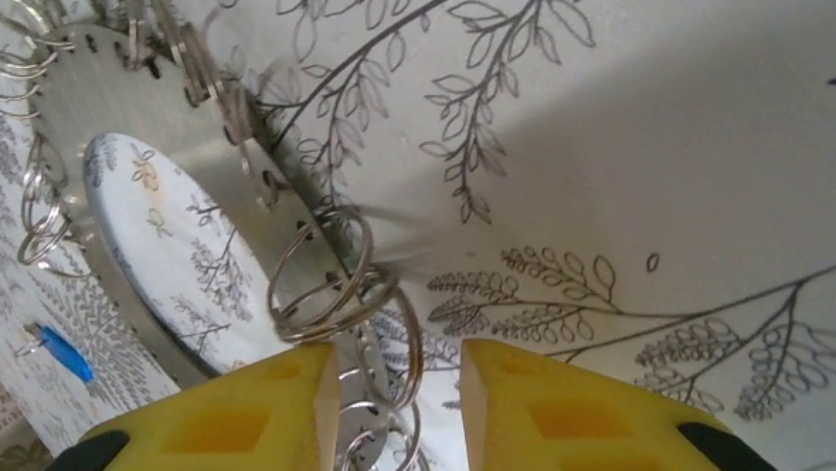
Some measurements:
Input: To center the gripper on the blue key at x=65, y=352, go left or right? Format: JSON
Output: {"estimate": "left"}
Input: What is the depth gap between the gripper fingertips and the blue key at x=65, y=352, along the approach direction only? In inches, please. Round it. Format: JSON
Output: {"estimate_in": 6}
